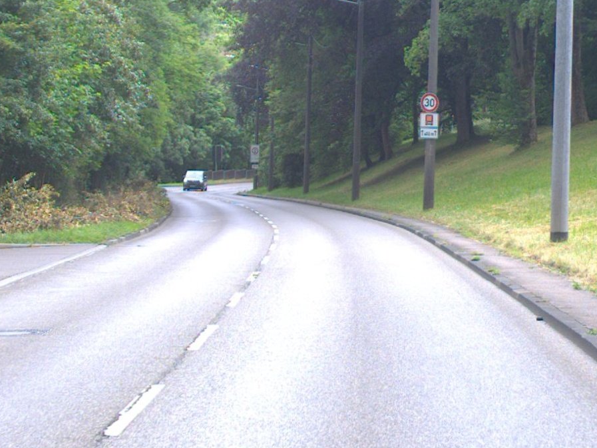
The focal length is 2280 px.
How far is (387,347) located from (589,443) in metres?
7.00

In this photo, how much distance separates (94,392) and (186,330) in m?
5.77

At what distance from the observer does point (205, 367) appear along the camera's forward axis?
58.0 feet

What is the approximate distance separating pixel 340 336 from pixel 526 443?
26.3ft

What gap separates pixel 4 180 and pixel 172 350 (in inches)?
1450

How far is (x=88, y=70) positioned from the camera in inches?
1999

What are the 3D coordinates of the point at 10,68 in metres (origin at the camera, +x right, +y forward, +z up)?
(-5.78, 46.27, 3.10)

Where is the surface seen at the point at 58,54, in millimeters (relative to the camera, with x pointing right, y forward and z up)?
(-4827, 46250, 3392)

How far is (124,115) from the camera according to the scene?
61.9 m

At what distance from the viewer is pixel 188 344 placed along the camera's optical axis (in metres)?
19.8

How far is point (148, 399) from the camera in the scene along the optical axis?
50.2 feet

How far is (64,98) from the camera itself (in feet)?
160

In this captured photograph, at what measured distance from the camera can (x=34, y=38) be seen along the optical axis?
152 feet

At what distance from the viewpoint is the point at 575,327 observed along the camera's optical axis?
2194 cm

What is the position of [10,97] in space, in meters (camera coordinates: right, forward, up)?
(-5.66, 45.28, 2.47)

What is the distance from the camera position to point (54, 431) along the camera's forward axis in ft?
44.4
